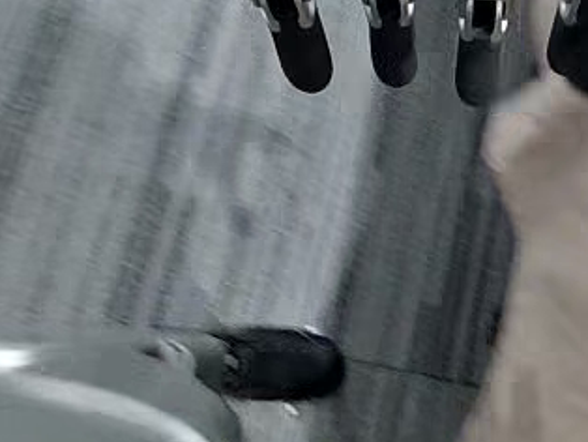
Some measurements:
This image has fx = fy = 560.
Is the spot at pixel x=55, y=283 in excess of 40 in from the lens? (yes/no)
no
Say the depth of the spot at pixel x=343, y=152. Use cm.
60.8 cm
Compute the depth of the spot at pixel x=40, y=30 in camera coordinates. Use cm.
61.6 cm
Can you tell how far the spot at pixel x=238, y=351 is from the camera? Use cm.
56.6 cm
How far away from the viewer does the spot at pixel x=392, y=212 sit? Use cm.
60.2 cm
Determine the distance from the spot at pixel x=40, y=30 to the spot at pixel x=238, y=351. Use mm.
365 mm
